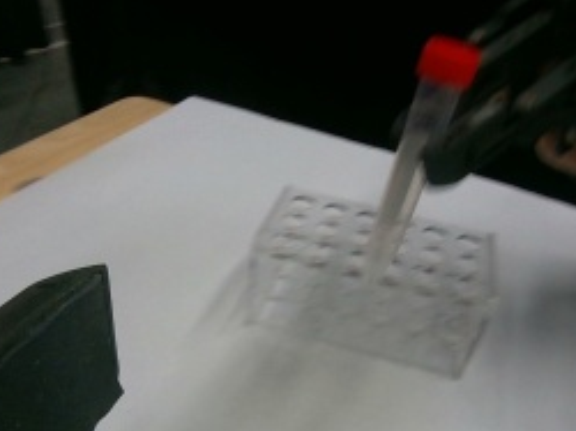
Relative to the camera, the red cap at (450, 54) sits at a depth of 18 centimetres.
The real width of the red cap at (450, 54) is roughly 2 centimetres.
